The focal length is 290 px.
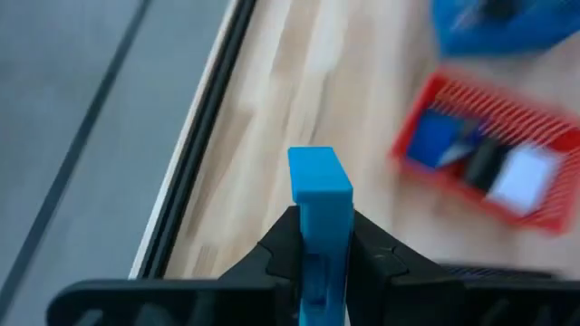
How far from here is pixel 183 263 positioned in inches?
12.68

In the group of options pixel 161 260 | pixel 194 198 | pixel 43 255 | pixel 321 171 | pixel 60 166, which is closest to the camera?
pixel 321 171

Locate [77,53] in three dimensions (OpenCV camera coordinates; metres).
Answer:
(-0.959, -0.498, 1.292)

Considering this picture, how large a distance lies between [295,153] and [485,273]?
0.783 ft

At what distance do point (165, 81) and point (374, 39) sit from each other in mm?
1024

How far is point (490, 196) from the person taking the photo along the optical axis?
27.0cm

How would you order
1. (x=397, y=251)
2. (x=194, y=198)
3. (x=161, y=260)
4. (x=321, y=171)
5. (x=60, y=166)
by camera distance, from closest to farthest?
(x=397, y=251) → (x=321, y=171) → (x=161, y=260) → (x=194, y=198) → (x=60, y=166)

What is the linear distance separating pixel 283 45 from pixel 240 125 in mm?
124

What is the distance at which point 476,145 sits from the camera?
0.29 metres

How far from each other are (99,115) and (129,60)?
0.883 feet

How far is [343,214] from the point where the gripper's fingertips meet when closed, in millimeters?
32

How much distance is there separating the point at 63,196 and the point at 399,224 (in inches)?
48.88

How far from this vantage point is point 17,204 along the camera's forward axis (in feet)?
3.58

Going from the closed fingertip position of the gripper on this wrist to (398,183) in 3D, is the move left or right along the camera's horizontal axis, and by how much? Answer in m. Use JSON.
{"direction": "right", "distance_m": 0.103}

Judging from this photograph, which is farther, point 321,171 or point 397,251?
point 321,171

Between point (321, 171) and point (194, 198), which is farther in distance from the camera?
point (194, 198)

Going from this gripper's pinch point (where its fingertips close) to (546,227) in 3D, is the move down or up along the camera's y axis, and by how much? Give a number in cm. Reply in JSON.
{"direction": "down", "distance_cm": 3.3}

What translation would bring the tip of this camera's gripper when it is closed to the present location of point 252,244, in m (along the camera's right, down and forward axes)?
(-0.054, 0.066, 0.208)

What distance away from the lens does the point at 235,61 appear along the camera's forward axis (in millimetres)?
390

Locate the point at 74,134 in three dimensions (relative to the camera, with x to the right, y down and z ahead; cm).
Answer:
(-86.9, -12.4, 115.7)

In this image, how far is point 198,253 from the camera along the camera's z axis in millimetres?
323

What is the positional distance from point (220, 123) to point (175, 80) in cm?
92.8

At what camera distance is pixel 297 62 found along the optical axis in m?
0.38

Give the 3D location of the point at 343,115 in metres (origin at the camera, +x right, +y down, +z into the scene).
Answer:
(0.061, -0.059, 0.347)

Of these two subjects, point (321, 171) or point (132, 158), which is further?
point (132, 158)

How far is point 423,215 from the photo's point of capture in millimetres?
301

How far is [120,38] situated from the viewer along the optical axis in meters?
1.28
